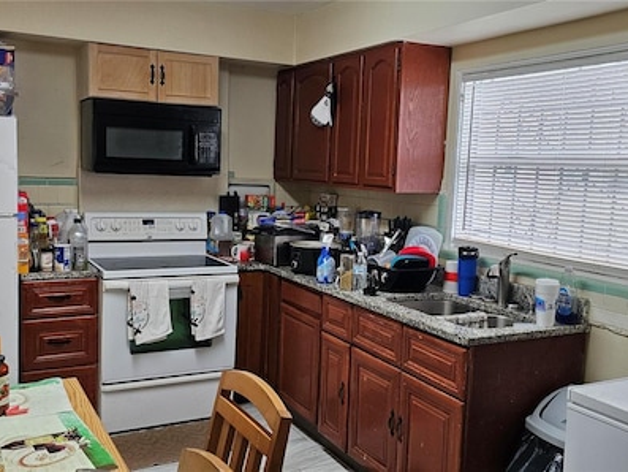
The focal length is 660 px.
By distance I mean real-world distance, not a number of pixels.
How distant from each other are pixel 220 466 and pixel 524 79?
7.78ft

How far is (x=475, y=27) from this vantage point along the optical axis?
2.93 metres

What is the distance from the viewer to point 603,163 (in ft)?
8.76

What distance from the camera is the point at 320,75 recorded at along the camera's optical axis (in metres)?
3.98

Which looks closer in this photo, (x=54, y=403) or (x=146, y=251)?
(x=54, y=403)

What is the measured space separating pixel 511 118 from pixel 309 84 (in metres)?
1.43

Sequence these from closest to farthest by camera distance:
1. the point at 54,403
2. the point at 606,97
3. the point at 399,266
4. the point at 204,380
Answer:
the point at 54,403 < the point at 606,97 < the point at 399,266 < the point at 204,380

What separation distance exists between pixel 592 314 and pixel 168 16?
109 inches

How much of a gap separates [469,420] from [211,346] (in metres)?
1.73

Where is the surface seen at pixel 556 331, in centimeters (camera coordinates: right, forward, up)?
(96, 263, -38)

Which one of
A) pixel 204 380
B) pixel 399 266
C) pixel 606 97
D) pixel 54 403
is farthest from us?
pixel 204 380

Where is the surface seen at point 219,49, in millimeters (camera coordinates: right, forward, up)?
(-571, 3998, 1118)

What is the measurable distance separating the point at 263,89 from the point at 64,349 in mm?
2121

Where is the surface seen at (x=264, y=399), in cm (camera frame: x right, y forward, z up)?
(-12, 161, -40)

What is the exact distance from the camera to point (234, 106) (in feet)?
14.5

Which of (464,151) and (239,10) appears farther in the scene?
(239,10)

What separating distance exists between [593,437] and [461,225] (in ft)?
5.33

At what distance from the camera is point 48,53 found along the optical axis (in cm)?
383

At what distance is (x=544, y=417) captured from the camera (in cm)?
252

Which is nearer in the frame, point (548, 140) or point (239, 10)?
point (548, 140)

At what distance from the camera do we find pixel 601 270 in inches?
105

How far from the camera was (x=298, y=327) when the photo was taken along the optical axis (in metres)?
3.64

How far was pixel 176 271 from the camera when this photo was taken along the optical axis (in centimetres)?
362
